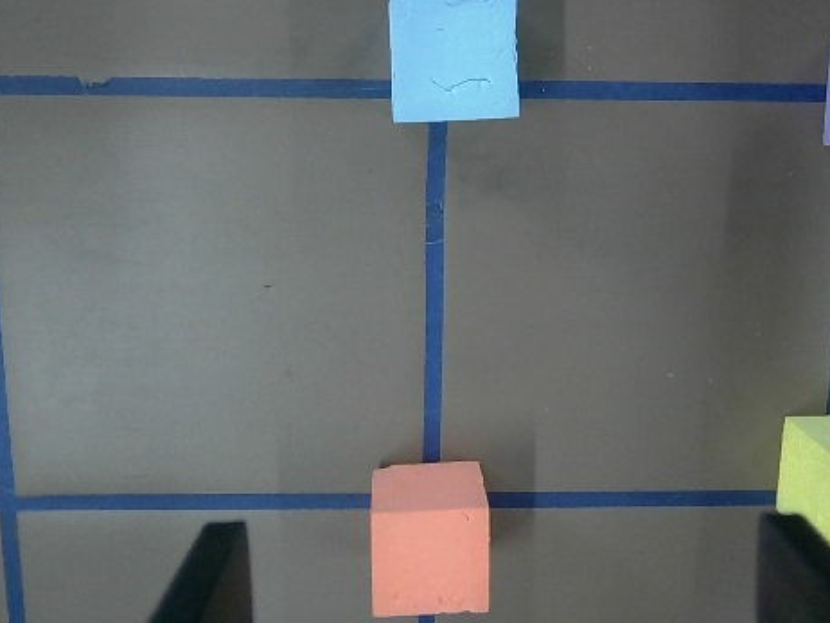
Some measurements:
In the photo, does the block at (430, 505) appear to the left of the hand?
Yep
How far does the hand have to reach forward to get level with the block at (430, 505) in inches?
In the gripper's forward direction, the gap from the tips to the block at (430, 505) measures 10.3 inches.
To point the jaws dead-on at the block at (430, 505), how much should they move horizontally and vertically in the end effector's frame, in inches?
The in-plane displacement from the gripper axis to the block at (430, 505) amounts to 0.6 inches to the left and 4.4 inches down.
